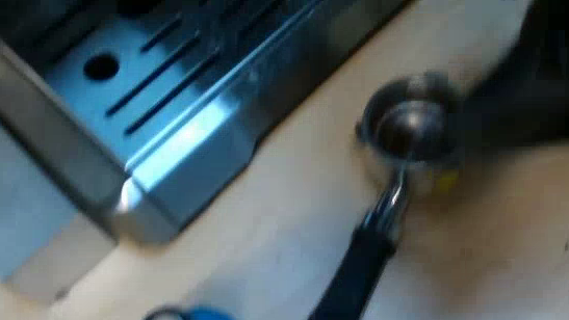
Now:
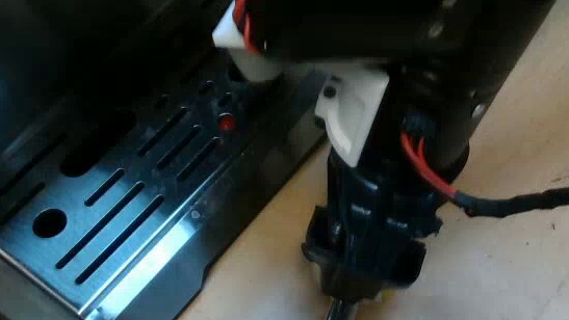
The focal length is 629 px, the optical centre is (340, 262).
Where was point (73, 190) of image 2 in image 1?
[129, 33]
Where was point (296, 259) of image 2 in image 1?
[351, 141]
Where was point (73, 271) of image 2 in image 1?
[121, 122]
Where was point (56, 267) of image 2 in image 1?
[105, 115]
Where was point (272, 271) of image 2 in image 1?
[325, 152]
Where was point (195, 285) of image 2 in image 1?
[244, 156]
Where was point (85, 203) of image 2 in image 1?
[141, 49]
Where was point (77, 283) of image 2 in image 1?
[125, 134]
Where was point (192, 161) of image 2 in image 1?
[257, 18]
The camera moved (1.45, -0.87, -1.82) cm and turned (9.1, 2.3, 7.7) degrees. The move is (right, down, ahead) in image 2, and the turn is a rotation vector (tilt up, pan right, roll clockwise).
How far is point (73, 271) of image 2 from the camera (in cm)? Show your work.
In image 1: (121, 122)
Lens distortion: small
Without the rotation = (121, 122) rotated by (-9.1, -2.3, -7.7) degrees = (87, 254)
Shift in y = 254 − 271 = -17 px
Pixels from centre = 254 − 262 = -8 px
Depth = (focal length × move down − pixels from centre × move ahead) ÷ shift = (629 × (-0.87) − (-8) × (-1.82)) ÷ (-17) = (-547.23 − 14.56) ÷ (-17) = -561.79 ÷ (-17) = 33.0 cm
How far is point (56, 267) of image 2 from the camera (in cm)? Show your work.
In image 1: (105, 115)
Lens distortion: small
Without the rotation = (105, 115) rotated by (-9.1, -2.3, -7.7) degrees = (70, 250)
Shift in y = 250 − 267 = -17 px
Pixels from centre = 250 − 262 = -12 px
Depth = (focal length × move down − pixels from centre × move ahead) ÷ shift = (629 × (-0.87) − (-12) × (-1.82)) ÷ (-17) = (-547.23 − 21.84) ÷ (-17) = -569.07 ÷ (-17) = 33.5 cm
